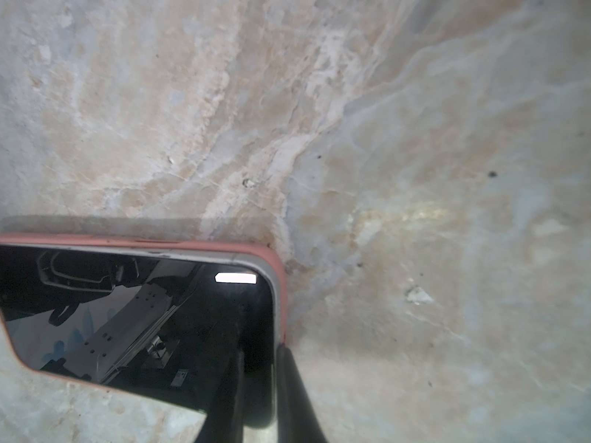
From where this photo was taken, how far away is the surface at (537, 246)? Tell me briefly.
10cm.
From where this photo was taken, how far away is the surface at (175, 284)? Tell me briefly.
10cm.
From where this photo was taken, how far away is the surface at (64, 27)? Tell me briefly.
9cm.
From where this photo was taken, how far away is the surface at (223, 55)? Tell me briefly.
9cm.
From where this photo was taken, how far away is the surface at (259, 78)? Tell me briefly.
9cm.
